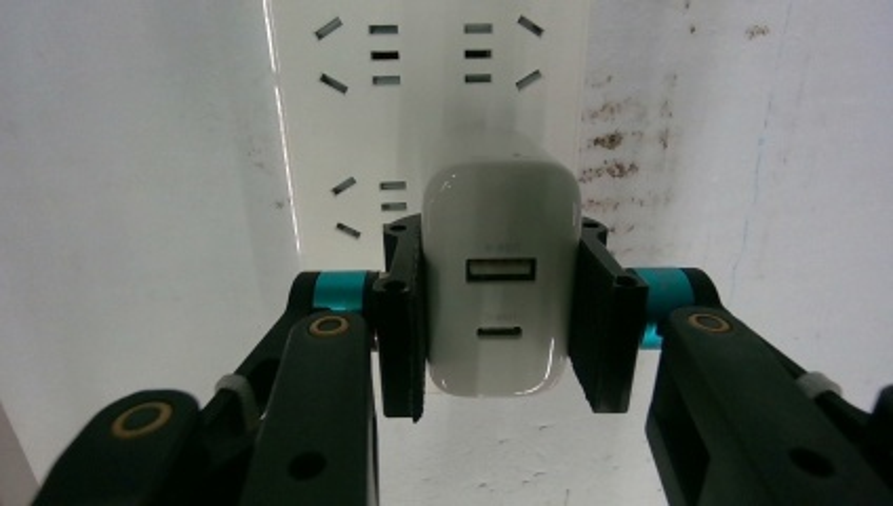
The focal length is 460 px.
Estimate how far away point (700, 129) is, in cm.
16.6
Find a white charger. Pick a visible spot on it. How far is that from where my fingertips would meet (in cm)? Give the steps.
Where the fingertips would meet: at (482, 279), depth ~ 11.2 cm
White charger: at (500, 211), depth ~ 9.1 cm
Forward = object depth - fingertip depth = 9.1 - 11.2 = -2.1 cm
Right of the fingertips ~ 0.2 cm
Down from the fingertips ~ -1.5 cm
Total distance = sqrt(forward**2 + right**2 + down**2) = sqrt((-2.1)**2 + 0.2**2 + (-1.5)**2) = 2.6 cm
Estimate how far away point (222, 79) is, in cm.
14.6
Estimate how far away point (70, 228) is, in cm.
15.9
